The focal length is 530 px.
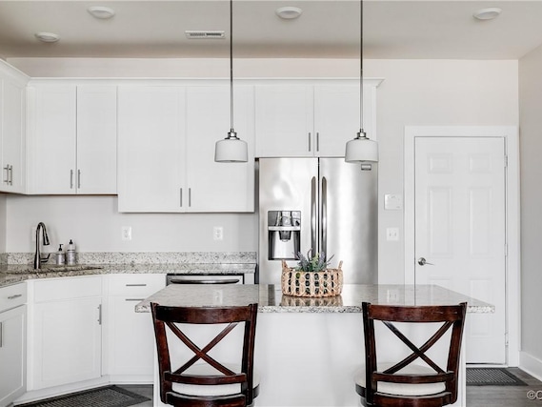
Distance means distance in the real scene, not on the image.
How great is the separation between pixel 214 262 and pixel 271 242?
80 centimetres

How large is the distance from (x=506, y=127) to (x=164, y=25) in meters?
2.98

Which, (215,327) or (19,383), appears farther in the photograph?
(19,383)

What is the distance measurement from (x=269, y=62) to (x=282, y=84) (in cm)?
46

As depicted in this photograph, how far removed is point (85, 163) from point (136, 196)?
488mm

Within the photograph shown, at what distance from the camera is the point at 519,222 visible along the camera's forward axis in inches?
178

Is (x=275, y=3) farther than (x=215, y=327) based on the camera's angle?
Yes

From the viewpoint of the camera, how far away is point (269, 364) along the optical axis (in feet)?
8.49

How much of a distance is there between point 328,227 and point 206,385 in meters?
2.03

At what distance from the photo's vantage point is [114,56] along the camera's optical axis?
14.9ft

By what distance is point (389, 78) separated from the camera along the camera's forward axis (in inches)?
180

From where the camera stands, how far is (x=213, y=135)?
4.26 m

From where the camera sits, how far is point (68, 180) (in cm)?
425

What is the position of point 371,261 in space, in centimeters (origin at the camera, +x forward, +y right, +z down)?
(389, 75, 43)

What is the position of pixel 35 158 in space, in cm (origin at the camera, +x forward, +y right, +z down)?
(423, -187, -36)

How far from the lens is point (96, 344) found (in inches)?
155

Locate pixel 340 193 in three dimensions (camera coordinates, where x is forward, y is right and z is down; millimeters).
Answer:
(3918, 519, -71)

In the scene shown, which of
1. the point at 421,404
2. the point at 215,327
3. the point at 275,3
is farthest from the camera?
the point at 275,3

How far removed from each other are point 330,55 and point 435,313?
9.85 feet

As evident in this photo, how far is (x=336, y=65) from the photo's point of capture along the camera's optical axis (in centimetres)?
461

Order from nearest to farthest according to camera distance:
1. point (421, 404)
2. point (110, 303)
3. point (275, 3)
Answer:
1. point (421, 404)
2. point (275, 3)
3. point (110, 303)

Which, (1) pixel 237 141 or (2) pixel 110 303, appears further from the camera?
(2) pixel 110 303

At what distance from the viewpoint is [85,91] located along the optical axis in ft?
14.0
